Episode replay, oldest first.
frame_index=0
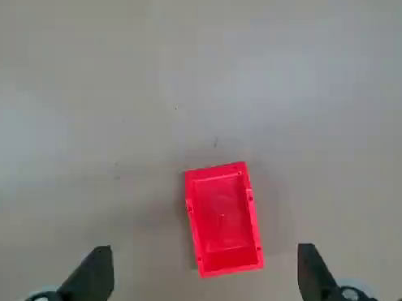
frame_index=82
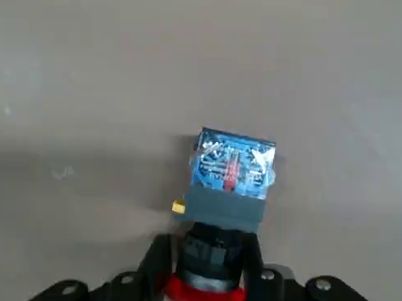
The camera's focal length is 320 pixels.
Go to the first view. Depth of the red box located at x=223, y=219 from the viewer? 59.7 centimeters
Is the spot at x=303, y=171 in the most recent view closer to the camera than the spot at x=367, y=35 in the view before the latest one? yes
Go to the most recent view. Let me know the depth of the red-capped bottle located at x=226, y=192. 13.8 centimeters
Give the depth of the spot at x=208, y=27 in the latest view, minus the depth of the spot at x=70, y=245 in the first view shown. -46.8 centimeters
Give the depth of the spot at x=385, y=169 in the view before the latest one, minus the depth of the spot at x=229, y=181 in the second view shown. 43.5 centimeters
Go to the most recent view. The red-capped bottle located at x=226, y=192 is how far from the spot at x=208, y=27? 9.0 centimeters
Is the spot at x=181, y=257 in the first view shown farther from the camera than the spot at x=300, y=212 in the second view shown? yes
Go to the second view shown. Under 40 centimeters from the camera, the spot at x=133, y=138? yes
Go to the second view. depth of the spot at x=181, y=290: 13.5 centimeters
